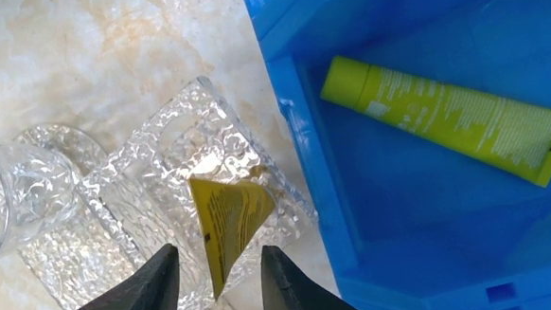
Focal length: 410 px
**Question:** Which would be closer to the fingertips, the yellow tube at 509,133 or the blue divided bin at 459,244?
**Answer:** the blue divided bin

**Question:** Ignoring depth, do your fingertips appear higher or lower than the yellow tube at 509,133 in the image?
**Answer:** lower

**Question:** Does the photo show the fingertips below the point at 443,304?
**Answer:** no

